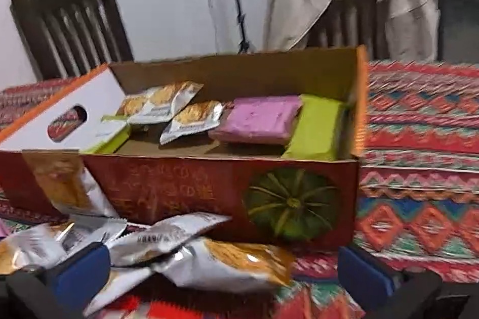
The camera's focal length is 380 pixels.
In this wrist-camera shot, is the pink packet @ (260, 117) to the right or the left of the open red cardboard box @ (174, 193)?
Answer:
right
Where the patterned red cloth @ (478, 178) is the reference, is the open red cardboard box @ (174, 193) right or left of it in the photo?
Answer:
left
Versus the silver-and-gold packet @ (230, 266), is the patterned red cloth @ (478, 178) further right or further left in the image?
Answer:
right
